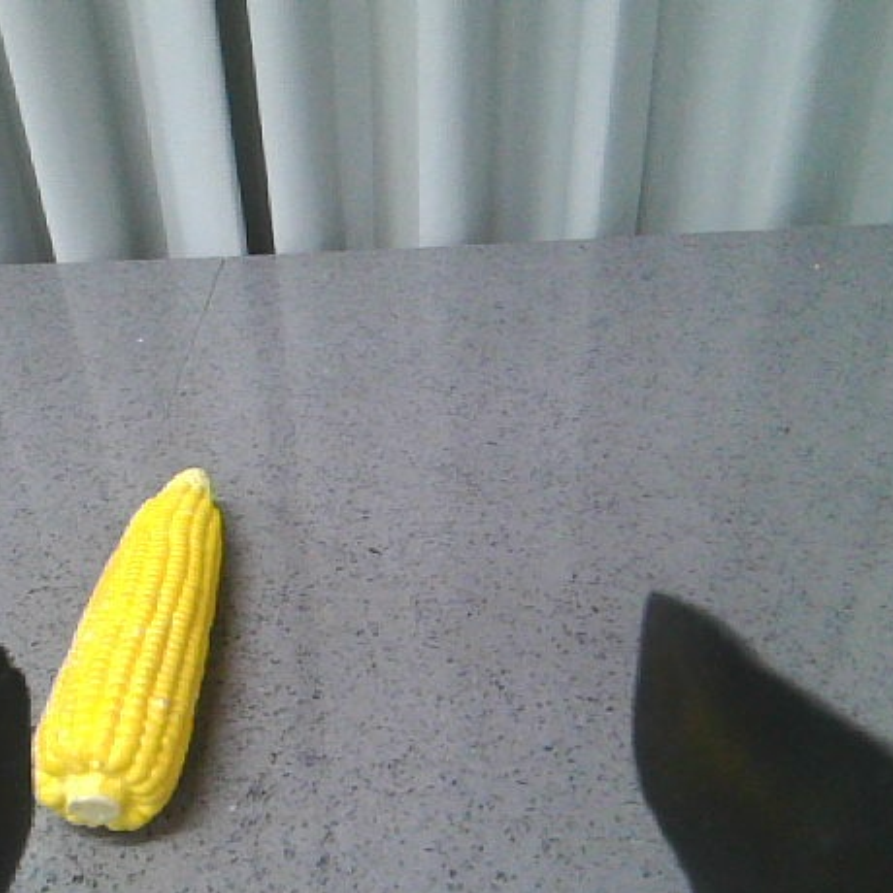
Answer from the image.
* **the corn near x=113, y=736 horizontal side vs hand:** left
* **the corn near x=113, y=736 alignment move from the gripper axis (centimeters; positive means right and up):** [-7.0, -12.5]
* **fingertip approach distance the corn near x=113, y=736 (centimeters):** 15.6
